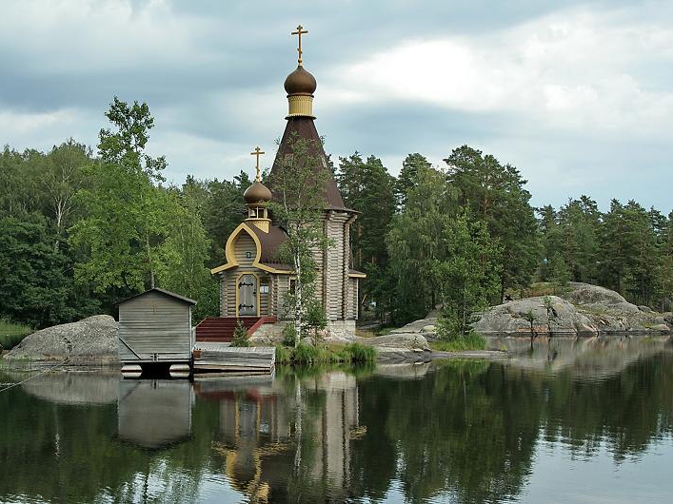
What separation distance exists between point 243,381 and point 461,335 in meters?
19.9

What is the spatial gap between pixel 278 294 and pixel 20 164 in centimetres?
4346

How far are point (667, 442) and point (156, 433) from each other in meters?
12.7

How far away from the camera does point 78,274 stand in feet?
160

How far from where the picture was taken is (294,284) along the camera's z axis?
44612 mm

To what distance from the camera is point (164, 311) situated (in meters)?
34.5

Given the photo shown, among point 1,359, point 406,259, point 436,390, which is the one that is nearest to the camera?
point 436,390

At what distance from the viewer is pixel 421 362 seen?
42.9 metres

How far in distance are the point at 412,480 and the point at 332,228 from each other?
30386 mm

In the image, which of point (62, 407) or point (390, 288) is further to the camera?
point (390, 288)

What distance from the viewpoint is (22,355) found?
132 feet

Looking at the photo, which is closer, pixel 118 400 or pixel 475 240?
pixel 118 400

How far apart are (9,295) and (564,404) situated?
44.3 metres

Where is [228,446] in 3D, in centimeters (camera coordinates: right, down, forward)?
(-248, 448, 2008)

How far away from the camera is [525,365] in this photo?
4206cm

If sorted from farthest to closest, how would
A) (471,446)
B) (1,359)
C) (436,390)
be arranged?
(1,359)
(436,390)
(471,446)

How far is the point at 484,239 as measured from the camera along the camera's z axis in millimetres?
52559

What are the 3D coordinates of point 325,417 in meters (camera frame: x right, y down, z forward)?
(-0.32, 4.59, 24.11)

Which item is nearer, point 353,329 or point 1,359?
point 1,359

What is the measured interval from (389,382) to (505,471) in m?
15.1

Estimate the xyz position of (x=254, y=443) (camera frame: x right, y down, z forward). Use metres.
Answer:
(-1.91, 4.48, 20.35)

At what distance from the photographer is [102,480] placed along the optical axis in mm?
16877

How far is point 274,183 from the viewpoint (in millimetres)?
46698
